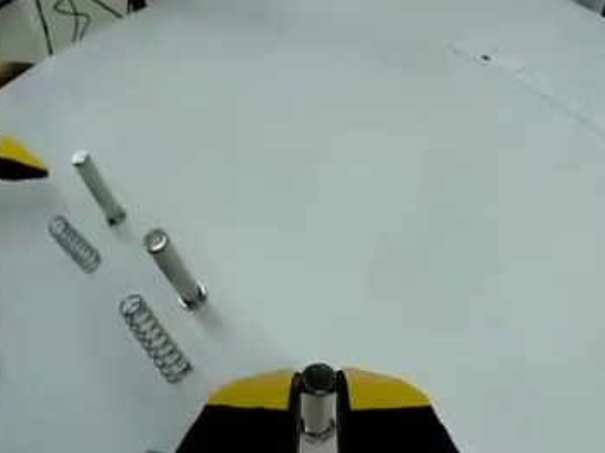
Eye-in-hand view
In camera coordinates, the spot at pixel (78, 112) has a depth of 319 mm.
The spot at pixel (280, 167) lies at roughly 253 mm from the camera.
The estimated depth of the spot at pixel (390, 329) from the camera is 180 mm.
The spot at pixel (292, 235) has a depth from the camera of 219 mm.
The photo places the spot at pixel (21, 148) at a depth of 205 mm.
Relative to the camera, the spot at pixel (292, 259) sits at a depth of 209 mm.
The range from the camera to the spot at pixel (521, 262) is 198 mm.
